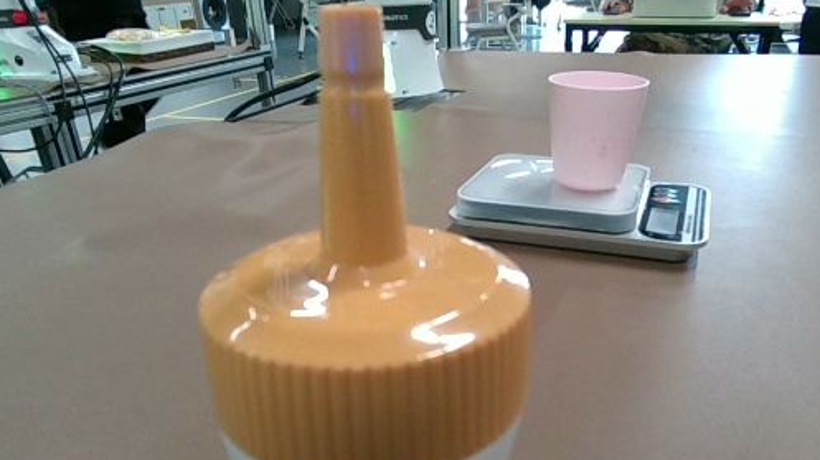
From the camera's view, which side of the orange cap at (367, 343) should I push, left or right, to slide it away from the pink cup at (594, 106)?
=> right
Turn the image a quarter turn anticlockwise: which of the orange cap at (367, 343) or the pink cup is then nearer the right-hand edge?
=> the orange cap
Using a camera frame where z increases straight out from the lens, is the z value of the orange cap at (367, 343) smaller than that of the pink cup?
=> yes
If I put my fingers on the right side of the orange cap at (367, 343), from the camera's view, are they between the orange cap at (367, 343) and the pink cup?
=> yes
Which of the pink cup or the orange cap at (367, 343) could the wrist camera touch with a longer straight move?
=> the pink cup
